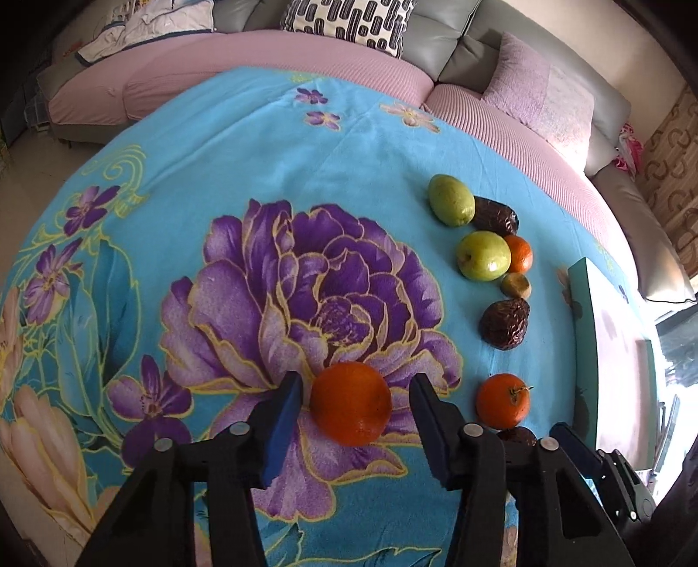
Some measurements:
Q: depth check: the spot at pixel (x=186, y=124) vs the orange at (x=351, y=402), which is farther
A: Ranking the spot at pixel (x=186, y=124) and the orange at (x=351, y=402) by depth, the farther comes out as the spot at pixel (x=186, y=124).
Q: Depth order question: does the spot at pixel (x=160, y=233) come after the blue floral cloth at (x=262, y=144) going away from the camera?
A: No
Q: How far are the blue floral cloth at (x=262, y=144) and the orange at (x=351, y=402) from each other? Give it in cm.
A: Between the blue floral cloth at (x=262, y=144) and the orange at (x=351, y=402), the distance is 21 cm.
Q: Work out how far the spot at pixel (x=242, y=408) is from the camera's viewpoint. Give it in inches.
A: Measured from the camera, the spot at pixel (x=242, y=408) is 4 in away.
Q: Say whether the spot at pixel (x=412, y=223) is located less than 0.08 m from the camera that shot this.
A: No
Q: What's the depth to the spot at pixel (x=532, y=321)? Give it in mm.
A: Seen from the camera, the spot at pixel (x=532, y=321) lies at a depth of 192 mm.
